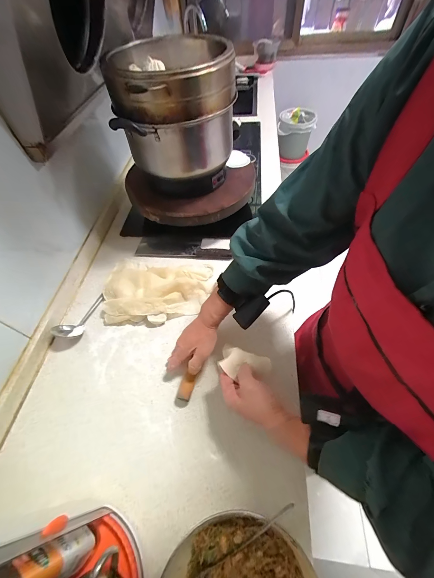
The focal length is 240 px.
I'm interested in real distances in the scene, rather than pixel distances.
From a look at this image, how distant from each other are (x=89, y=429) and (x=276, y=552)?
0.361 meters

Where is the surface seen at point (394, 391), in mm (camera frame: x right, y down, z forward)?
(169, 98, 229)

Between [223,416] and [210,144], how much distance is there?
56.5 centimetres

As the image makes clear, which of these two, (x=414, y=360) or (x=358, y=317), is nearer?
(x=414, y=360)

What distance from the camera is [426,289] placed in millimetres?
189

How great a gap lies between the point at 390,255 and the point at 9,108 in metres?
0.740

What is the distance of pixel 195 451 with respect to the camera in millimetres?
436

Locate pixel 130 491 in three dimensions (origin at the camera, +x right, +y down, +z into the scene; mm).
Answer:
(-145, 339, 404)

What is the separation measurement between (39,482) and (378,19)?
1.966 metres

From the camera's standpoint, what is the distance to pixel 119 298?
0.576 meters

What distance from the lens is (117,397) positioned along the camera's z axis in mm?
488

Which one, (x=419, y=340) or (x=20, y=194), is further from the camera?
(x=20, y=194)

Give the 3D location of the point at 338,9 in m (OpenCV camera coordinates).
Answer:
(0.522, -1.203, 1.036)

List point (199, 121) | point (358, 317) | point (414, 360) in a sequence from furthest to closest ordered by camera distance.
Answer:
point (199, 121) > point (358, 317) > point (414, 360)

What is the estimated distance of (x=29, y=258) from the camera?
53.8cm

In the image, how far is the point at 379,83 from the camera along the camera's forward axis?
0.200 meters

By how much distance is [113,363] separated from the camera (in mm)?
526

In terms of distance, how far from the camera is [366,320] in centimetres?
25.0

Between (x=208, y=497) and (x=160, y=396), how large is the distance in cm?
18.5

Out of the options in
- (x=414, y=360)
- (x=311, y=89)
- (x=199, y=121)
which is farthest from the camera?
(x=311, y=89)

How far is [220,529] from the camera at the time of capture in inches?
13.51

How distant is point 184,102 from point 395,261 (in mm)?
440

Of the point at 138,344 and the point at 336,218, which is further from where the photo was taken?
the point at 138,344
